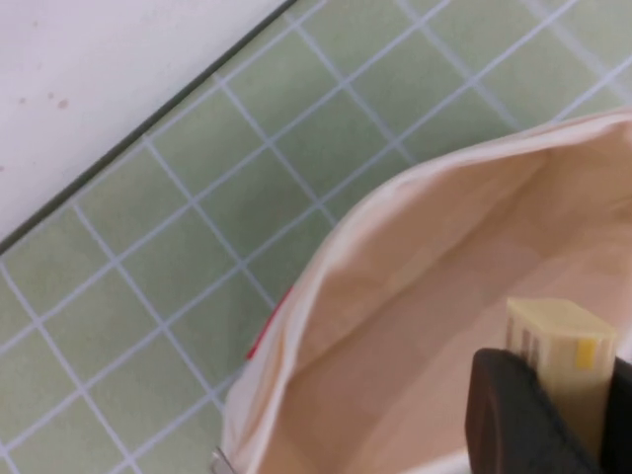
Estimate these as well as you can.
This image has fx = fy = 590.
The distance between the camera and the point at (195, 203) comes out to 33.2 centimeters.
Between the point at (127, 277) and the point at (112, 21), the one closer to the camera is the point at (112, 21).
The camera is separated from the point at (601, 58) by 32.5 centimeters.
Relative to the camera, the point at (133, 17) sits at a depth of 29.1 centimeters.
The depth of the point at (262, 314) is 31.8 centimeters.
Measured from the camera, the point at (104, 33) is 28.6 centimeters away.
